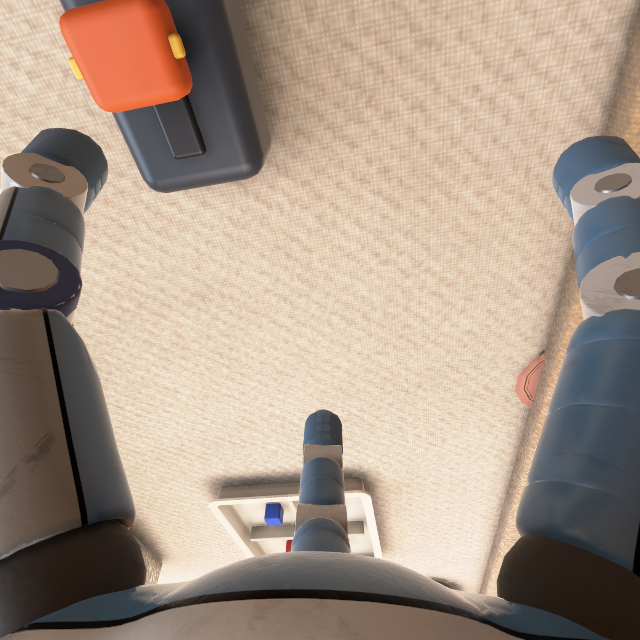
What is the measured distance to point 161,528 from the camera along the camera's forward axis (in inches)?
32.24

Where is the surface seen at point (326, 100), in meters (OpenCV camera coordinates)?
(0.005, -0.170, 0.298)

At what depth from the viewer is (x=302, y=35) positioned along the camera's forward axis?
27.2 cm

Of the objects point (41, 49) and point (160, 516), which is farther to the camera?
point (160, 516)

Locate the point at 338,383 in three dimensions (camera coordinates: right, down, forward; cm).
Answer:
(2.5, 8.4, 50.8)

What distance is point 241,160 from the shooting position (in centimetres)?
26.0

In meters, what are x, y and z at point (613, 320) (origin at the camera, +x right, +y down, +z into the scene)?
(0.048, 0.000, 0.062)

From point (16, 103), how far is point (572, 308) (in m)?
0.531

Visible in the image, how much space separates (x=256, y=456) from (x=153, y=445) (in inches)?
6.49

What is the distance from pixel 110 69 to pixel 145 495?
0.737 m

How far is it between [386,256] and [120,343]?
0.336 meters

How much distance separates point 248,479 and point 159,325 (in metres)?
0.362

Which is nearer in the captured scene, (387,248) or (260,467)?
(387,248)

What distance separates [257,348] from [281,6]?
32.9 cm

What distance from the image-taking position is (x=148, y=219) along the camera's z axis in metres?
0.365

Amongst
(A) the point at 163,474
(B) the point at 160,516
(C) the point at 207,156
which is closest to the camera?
(C) the point at 207,156

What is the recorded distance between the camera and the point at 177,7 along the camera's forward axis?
0.209 m

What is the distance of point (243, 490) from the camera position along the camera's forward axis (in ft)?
2.218

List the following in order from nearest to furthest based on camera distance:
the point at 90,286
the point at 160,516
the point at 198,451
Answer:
1. the point at 90,286
2. the point at 198,451
3. the point at 160,516

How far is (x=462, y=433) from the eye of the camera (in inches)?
22.59

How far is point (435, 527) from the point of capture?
2.574ft

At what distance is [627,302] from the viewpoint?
6.4 centimetres

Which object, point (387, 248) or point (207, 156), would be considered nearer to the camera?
point (207, 156)
